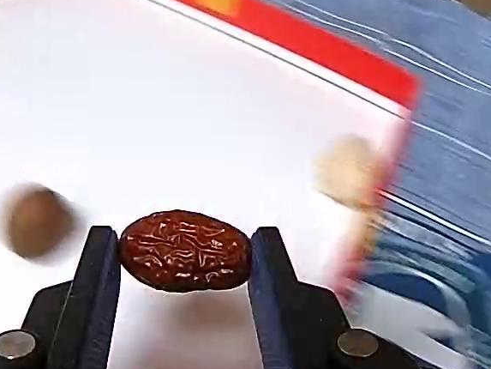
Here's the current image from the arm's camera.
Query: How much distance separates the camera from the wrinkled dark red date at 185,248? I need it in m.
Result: 0.118m
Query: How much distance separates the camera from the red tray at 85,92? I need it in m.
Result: 0.266m
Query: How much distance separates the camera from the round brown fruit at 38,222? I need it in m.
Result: 0.177m
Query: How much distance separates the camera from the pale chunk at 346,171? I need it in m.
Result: 0.225m
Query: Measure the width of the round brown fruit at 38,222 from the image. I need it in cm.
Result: 2.6cm
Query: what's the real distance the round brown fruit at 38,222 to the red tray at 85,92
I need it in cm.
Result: 10.1cm
